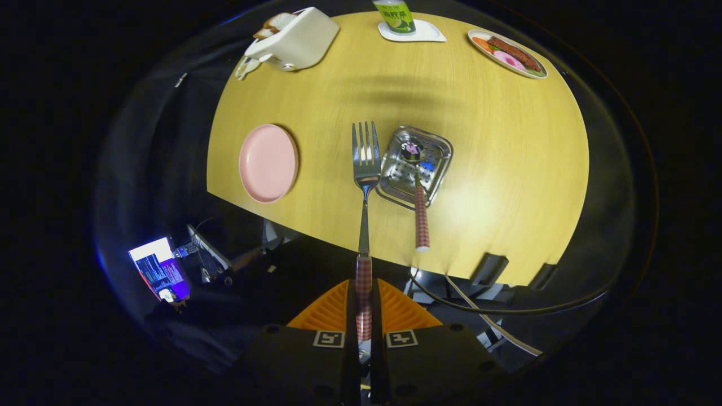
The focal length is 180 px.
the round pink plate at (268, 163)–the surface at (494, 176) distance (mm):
470
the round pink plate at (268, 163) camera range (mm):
391
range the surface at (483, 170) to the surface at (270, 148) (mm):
444
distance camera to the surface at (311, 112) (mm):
323
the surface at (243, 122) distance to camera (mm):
403
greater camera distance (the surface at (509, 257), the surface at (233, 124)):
surface at (233, 124)
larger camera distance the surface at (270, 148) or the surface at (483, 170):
surface at (270, 148)
